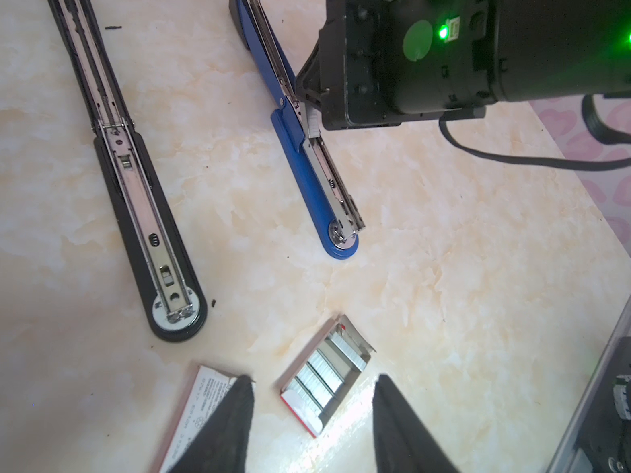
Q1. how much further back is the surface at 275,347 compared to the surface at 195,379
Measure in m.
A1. roughly 0.034 meters

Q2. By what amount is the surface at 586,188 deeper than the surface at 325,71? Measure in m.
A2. roughly 0.390 meters

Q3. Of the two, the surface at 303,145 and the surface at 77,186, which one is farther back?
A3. the surface at 303,145

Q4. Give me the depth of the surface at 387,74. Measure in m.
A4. roughly 0.144 meters

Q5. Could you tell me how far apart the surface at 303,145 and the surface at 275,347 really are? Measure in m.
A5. roughly 0.166 meters

